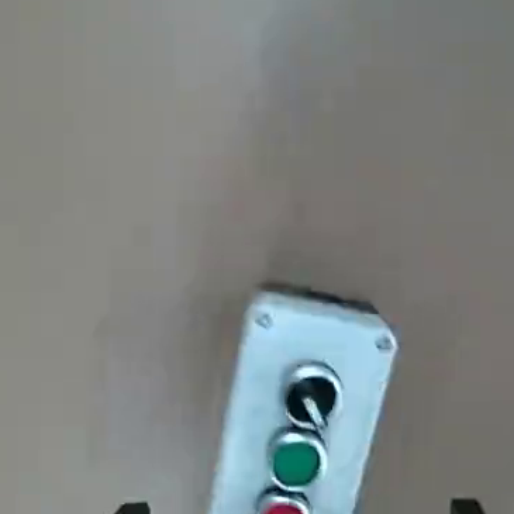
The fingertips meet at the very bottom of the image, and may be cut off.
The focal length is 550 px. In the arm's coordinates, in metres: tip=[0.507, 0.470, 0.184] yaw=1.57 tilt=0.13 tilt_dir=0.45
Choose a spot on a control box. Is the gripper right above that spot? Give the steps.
Control box: pixel (316, 352)
Spot straight below the gripper: (305, 389)
Error right in the image ≈ 0.005 m
Error up in the image ≈ 0.014 m
Image right, in the arm's axes = (cos(yaw), sin(yaw)) = (cos(1.57), sin(1.57)) = (0.001, 1.000)
Image up, in the arm's axes = (-sin(yaw), cos(yaw)) = (-1.000, 0.001)
Move = error right · image right + error up · image up = 0.005 · (0.001, 1.000) + 0.014 · (-1.000, 0.001) = (-0.014, 0.005) m
New position = tip + move = (0.507, 0.470) + (-0.014, 0.005) = (0.493, 0.475) m
Distance to move = √((-0.014)² + 0.005²) = 0.015 m
Lined up (within 0.02 m)? 0.015 < 0.02, so yes
